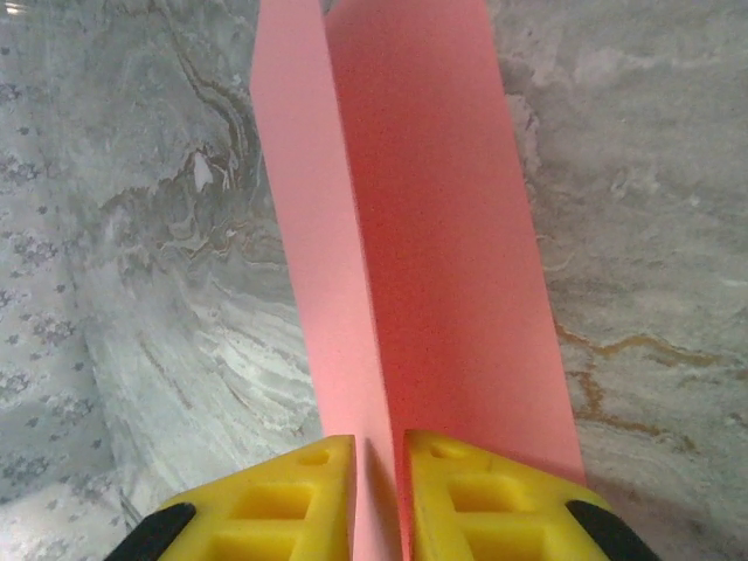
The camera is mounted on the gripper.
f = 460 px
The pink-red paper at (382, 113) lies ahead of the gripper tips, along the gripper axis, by 48 millimeters.
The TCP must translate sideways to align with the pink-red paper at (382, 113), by 1 millimeter to the right.
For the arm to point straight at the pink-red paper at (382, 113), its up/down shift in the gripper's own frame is 61 millimeters up.
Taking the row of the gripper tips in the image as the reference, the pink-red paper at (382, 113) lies above it.
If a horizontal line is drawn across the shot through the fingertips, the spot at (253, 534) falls below it.
